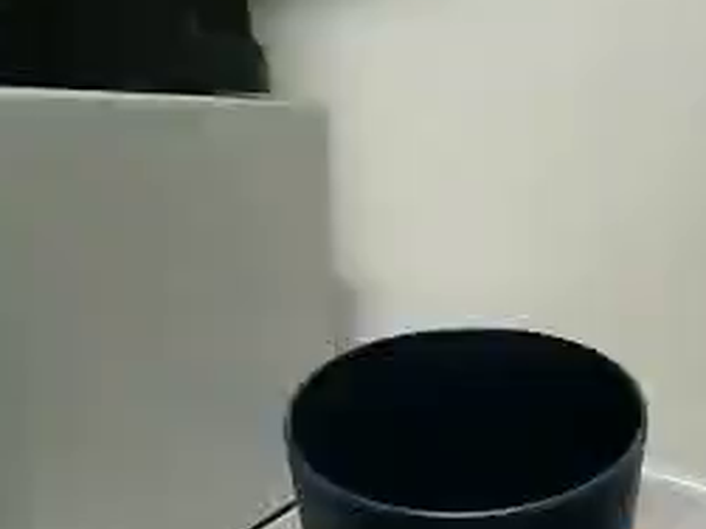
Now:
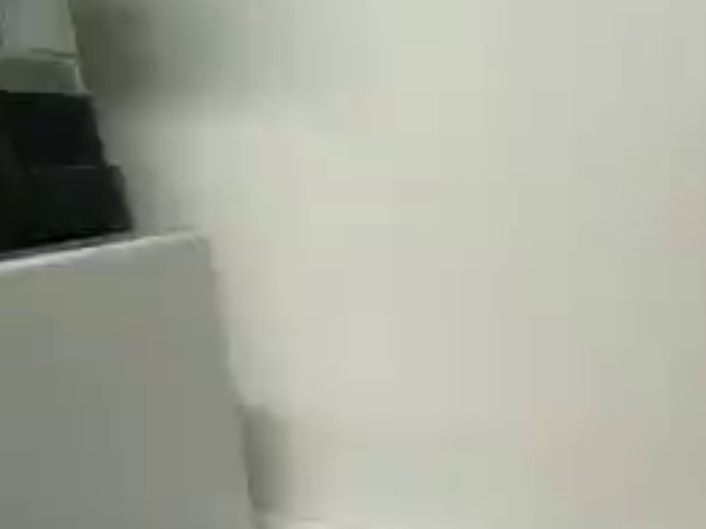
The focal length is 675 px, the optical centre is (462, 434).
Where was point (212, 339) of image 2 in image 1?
[322, 196]
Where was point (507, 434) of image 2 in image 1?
[555, 304]
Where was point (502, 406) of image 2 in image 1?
[553, 279]
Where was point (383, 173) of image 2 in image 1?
[475, 70]
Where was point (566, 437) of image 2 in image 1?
[605, 307]
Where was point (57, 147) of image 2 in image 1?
[224, 20]
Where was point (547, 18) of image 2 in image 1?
out of view
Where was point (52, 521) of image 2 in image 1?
[200, 309]
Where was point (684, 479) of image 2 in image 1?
[700, 345]
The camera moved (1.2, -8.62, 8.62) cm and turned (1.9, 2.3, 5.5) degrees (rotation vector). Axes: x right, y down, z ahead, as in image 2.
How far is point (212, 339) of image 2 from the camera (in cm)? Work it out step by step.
Same point in image 1: (322, 196)
Lens distortion: small
Corrected for the turn = (322, 196) rotated by (-1.9, -2.3, -5.5) degrees = (274, 234)
Parallax in y = 234 - 339 = -105 px
Pixels from centre = 234 - 434 = -200 px
Depth = (focal length * move down - pixels from centre * move ahead) / parallax = (675 * (-8.62) - (-200) * 8.62) / (-105) = (-5818.5 - (-1724)) / (-105) = -4094.5 / (-105) = 39.0 cm
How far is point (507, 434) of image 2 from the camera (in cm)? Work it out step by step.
Same point in image 1: (555, 304)
Lens distortion: small
Corrected for the turn = (555, 304) rotated by (-1.9, -2.3, -5.5) degrees = (515, 321)
Parallax in y = 321 - 434 = -113 px
Pixels from centre = 321 - 434 = -113 px
Depth = (focal length * move down - pixels from centre * move ahead) / parallax = (675 * (-8.62) - (-113) * 8.62) / (-113) = (-5818.5 - (-974.06)) / (-113) = -4844.44 / (-113) = 42.9 cm
